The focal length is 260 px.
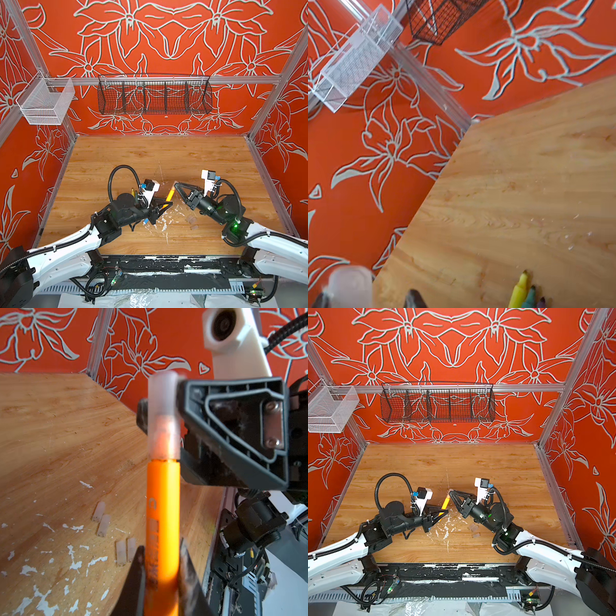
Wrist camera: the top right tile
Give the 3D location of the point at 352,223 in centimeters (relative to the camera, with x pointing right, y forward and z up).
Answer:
(-29.8, 68.1, -18.6)

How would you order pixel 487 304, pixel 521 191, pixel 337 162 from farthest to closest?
pixel 337 162 > pixel 521 191 > pixel 487 304

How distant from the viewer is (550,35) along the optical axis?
63.4cm

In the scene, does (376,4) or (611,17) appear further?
(376,4)

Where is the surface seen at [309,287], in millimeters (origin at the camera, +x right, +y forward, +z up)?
(-383, 587, -327)

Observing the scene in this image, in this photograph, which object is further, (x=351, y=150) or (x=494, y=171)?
(x=351, y=150)

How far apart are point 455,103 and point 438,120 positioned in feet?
0.24

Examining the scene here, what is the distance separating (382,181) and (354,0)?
1.727 feet

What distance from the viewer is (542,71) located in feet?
2.31

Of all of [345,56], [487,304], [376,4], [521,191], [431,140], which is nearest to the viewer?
[487,304]

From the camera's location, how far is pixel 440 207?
693mm

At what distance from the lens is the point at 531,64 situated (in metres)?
0.70

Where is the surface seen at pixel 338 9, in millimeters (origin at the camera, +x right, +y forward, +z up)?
(-368, 733, 422)

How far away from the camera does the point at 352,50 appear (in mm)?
601

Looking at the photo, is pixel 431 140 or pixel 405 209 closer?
pixel 405 209

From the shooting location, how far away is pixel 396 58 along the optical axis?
0.83 metres

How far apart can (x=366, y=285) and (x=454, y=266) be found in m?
0.45

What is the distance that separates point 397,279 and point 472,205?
0.23 metres

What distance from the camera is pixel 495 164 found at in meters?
0.66

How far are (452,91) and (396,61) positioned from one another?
0.663ft

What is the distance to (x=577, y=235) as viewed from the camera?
1.373 feet

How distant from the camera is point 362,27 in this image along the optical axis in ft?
1.97

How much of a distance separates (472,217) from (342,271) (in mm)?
504
